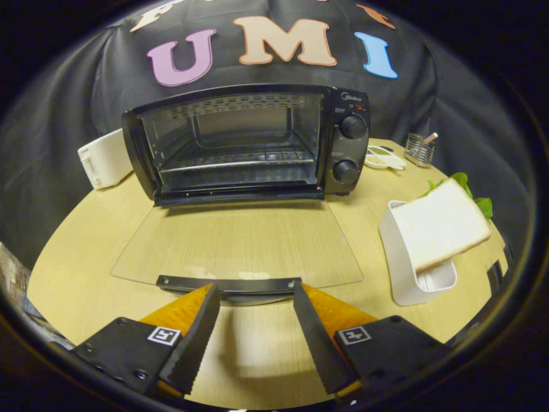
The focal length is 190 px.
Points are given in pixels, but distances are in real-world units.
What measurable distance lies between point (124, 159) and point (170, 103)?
0.355m

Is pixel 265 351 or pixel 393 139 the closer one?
pixel 265 351

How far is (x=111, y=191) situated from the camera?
34.3 cm

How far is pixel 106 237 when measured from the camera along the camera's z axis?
216mm

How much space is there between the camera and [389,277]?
0.182m

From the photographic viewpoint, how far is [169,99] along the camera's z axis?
0.566ft

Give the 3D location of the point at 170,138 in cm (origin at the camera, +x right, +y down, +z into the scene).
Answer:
(-18.0, -13.8, 27.2)

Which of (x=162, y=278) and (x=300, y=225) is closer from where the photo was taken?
(x=162, y=278)

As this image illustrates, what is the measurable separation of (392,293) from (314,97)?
0.991 ft

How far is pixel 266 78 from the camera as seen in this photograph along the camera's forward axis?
526 millimetres

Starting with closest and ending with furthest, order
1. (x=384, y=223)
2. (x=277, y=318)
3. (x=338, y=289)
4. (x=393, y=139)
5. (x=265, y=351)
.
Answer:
(x=265, y=351), (x=277, y=318), (x=338, y=289), (x=384, y=223), (x=393, y=139)

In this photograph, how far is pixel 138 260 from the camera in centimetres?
19.0

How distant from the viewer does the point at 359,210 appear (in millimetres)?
288

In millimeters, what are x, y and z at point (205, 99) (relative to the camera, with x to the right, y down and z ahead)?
(-82, -153, 186)

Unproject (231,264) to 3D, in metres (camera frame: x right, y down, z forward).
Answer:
(-0.048, 0.076, 0.200)

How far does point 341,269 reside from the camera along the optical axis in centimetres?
19.8

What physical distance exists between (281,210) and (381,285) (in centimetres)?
18.5

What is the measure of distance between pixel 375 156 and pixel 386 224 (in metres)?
0.356

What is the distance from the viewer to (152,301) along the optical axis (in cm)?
14.6

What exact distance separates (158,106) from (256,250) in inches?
9.88

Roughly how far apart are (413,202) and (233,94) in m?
0.288

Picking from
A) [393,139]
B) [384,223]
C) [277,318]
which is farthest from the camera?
[393,139]

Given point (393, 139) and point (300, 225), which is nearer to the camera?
point (300, 225)
